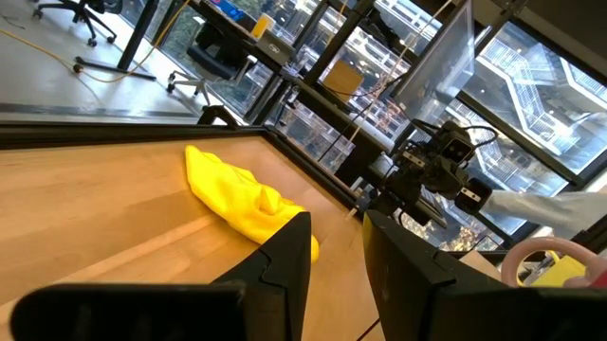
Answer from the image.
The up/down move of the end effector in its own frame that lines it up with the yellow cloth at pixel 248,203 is 0.114 m down.
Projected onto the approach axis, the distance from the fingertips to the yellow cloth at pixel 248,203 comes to 0.259 m.
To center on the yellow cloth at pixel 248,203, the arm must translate left.
